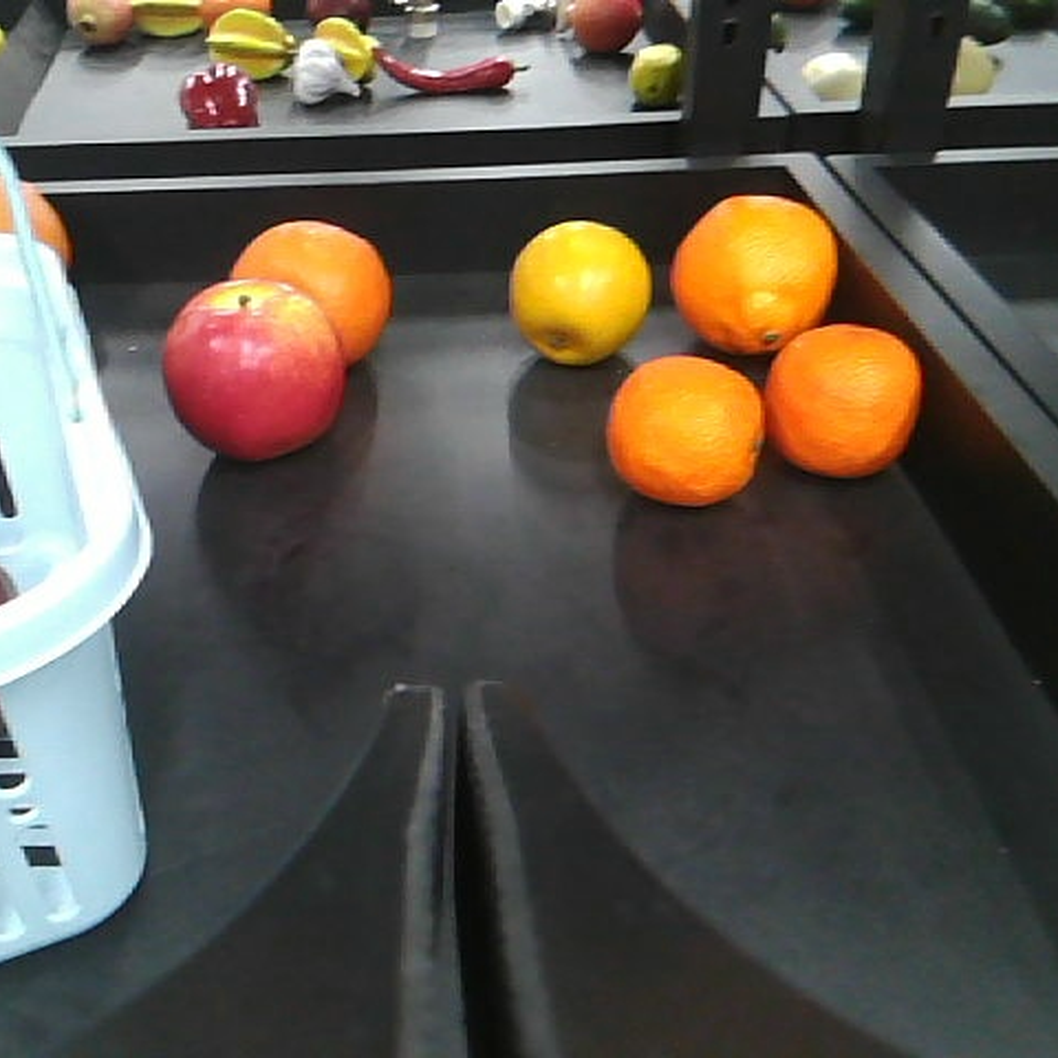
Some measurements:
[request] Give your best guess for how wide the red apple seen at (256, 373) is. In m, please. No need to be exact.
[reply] 0.09 m
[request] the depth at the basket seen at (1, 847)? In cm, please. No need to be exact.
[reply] 32 cm
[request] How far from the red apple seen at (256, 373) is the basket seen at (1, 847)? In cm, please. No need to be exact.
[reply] 28 cm
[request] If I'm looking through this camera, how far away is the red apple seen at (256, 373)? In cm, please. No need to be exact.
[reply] 55 cm
